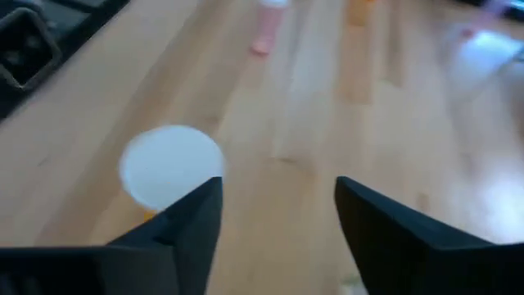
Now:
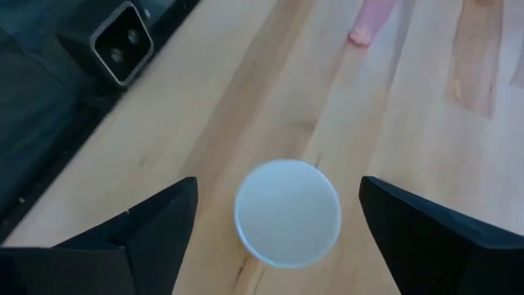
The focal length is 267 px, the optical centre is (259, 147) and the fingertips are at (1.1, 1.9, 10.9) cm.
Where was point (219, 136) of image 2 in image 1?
[128, 134]
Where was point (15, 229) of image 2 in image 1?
out of view
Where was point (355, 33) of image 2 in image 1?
[257, 45]
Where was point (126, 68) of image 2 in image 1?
[27, 72]
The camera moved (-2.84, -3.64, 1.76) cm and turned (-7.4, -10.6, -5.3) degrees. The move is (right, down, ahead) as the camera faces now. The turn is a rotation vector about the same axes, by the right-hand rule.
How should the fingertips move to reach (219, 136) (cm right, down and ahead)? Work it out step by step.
Same point in image 1: (128, 134)
Lens distortion: small
Without the rotation = (128, 134) rotated by (7.4, 10.6, 5.3) degrees = (186, 92)
Shift in y = 92 − 136 = -44 px
Pixels from centre = 92 − 147 = -55 px
Depth = (focal length × move down − pixels from centre × move ahead) / shift = (267 × (-3.64) − (-55) × 1.76) / (-44) = (-971.88 − (-96.8)) / (-44) = -875.08 / (-44) = 19.9 cm
Right of the camera = (x − centre x) × depth / focal length = (219 − 259) × 19.9 / 267 = -3.0 cm
Down from the camera = (y − centre y) × depth / focal length = (136 − 147) × 19.9 / 267 = -0.8 cm
Offset = (right, down, depth) − fingertips = (-3.0, -0.8, 19.9) − (1.1, 1.9, 10.9) = (-4.1, -2.7, 9.0) cm
If I closed now, would that point be between the fingertips? no
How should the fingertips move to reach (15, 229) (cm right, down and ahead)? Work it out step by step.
Same point in image 1: out of view, so can't triangulate
Estimated depth ≈ 15.7 cm
Right of the camera ≈ -14.5 cm
Down from the camera ≈ 4.8 cm
Offset = (right, down, depth) − fingertips = (-14.5, 4.8, 15.7) − (1.1, 1.9, 10.9) = (-15.6, 2.9, 4.8) cm
If I closed now, would that point be between the fingertips? no
